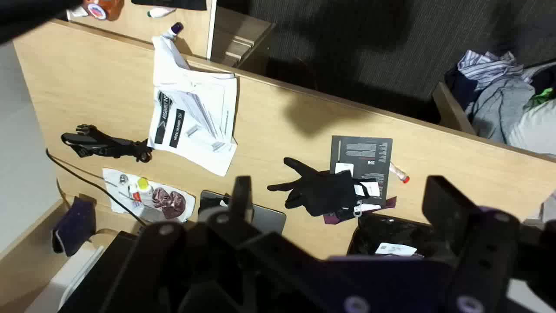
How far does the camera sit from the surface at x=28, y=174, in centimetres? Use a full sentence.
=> Relative to the camera, the surface at x=28, y=174 sits at a depth of 101.8 cm.
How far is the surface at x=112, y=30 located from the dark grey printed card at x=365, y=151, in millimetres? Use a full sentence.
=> In the real scene, the surface at x=112, y=30 and the dark grey printed card at x=365, y=151 are separated by 629 mm, point to point.
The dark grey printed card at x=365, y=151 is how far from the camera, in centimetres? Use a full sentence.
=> The camera sees the dark grey printed card at x=365, y=151 at a depth of 68.9 cm.
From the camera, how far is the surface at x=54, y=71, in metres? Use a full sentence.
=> The surface at x=54, y=71 sits 0.740 m from the camera.
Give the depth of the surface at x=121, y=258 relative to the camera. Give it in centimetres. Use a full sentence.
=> From the viewpoint of this photo, the surface at x=121, y=258 is 71.9 cm away.
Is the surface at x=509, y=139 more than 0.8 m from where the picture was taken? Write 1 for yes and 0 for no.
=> 1
